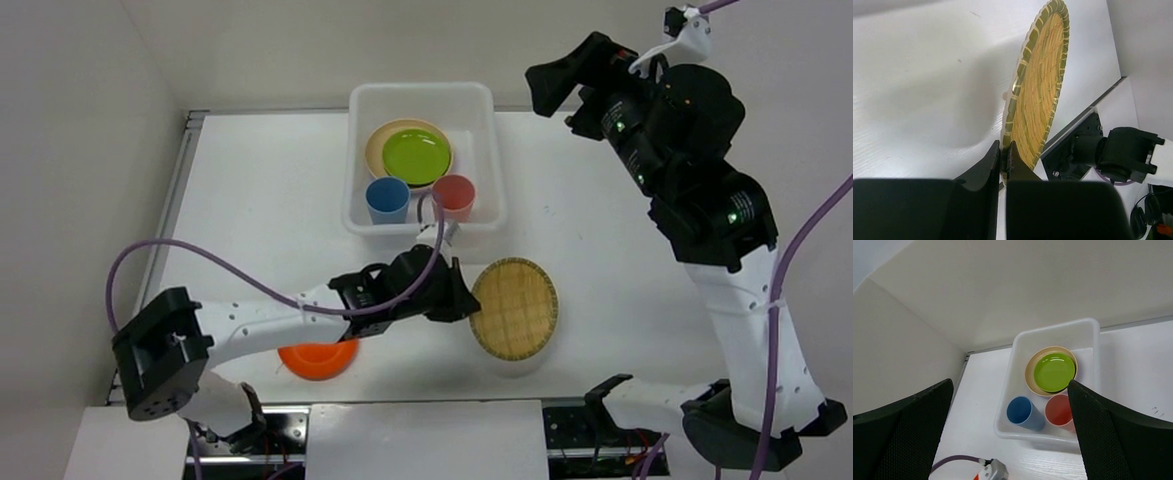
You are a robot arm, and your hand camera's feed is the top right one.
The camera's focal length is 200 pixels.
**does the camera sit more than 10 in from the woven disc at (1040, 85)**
Nope.

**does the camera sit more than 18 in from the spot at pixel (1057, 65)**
Nope.

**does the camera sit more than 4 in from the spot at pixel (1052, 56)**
Yep.

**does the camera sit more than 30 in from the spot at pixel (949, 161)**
Nope.

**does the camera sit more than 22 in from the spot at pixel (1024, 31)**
Nope.

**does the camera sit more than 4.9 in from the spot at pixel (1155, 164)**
Yep.

